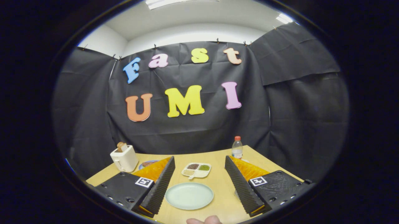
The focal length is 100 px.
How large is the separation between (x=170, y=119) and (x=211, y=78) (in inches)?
23.18

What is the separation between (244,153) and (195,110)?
1.941 ft

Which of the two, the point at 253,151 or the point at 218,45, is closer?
the point at 253,151

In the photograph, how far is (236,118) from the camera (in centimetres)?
93.3

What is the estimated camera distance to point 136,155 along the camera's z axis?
2.314 feet

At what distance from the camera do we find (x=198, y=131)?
2.969 ft

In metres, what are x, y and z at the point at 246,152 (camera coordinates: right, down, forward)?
(0.351, 0.339, 0.681)

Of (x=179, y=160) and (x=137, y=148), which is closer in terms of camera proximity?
(x=179, y=160)

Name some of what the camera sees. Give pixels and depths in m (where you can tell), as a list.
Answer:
- water bottle (237,147)
- toaster (123,158): 0.393 m
- wooden table (224,186): 0.335 m
- pale green plate (189,196)

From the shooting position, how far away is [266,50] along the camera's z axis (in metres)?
0.645

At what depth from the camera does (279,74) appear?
0.628 m

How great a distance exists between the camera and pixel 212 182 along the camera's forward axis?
0.385 m

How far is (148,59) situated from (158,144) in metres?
1.040

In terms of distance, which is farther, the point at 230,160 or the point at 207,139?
the point at 207,139

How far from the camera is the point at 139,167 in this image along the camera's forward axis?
473 millimetres

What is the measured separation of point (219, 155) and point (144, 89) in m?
0.965

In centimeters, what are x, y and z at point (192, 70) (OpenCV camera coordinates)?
(-9.3, -48.2, 86.6)

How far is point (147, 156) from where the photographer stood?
0.712 metres
